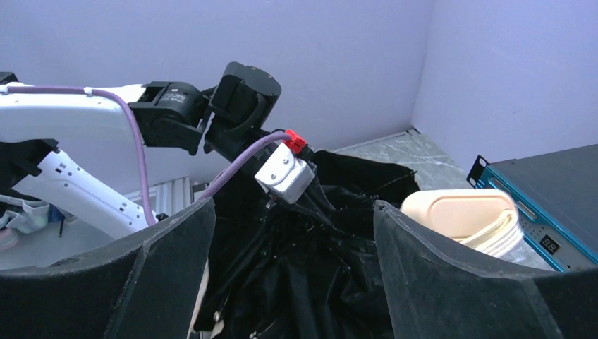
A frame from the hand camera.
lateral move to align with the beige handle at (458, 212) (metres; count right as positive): +0.089
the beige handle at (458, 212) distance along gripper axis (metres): 0.006
